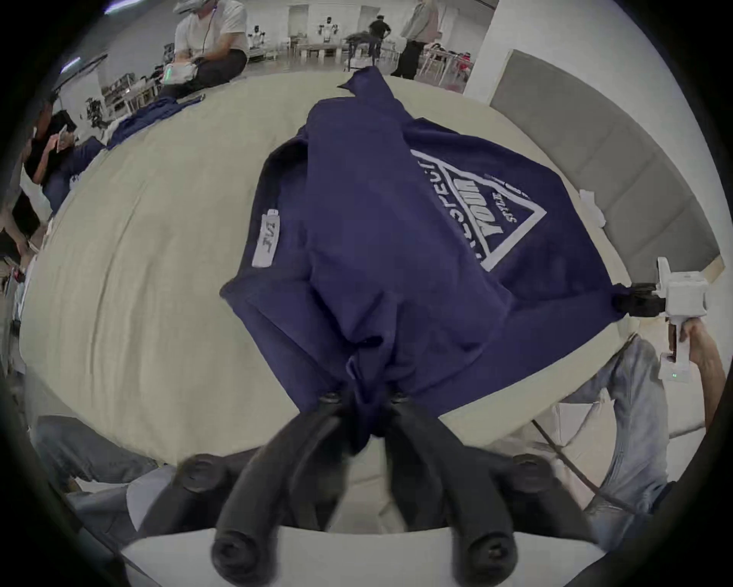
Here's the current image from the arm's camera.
How far does the camera sit from point <277, 111> (centimetres)? Roughly is fine.
Answer:
33
